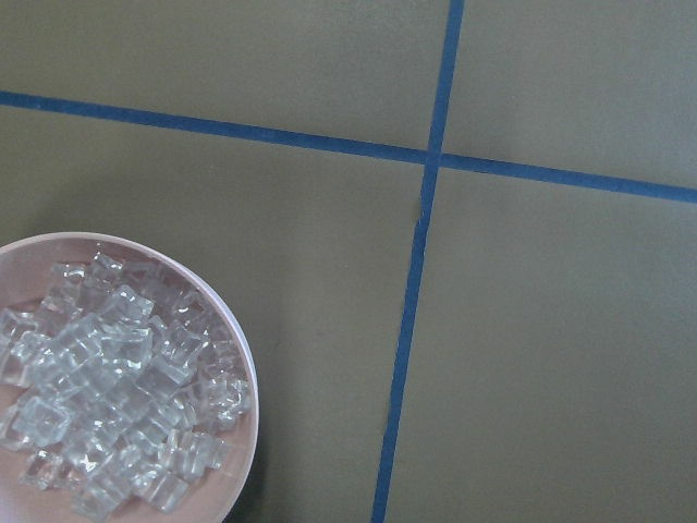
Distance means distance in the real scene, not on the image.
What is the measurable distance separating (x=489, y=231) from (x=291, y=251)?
0.146 meters

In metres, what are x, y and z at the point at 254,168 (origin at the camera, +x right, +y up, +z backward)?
(-0.070, 0.067, -0.368)

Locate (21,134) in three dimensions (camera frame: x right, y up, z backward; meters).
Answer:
(-0.242, 0.092, -0.369)

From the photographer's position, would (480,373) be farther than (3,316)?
Yes

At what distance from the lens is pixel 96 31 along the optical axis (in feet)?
1.196

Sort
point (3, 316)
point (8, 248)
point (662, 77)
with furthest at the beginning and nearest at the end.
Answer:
point (662, 77) > point (3, 316) > point (8, 248)

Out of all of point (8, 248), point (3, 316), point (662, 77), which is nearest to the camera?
point (8, 248)

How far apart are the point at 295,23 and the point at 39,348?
0.280m

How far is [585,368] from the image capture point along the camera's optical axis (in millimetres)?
374

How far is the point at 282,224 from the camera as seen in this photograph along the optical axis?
0.370m

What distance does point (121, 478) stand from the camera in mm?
320

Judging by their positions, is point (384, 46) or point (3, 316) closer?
point (3, 316)

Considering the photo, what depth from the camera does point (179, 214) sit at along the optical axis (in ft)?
1.215

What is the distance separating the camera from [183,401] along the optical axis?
0.317 metres

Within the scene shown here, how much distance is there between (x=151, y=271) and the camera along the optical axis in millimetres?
324

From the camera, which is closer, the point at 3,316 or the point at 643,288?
the point at 3,316

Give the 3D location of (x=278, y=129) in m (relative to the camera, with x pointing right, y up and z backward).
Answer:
(-0.052, 0.095, -0.367)

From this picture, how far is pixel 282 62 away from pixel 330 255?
0.471 ft

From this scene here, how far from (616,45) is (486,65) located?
0.312 feet

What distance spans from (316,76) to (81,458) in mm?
301

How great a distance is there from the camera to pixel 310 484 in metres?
0.380

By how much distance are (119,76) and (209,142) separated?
0.081 m

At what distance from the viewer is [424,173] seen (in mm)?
367
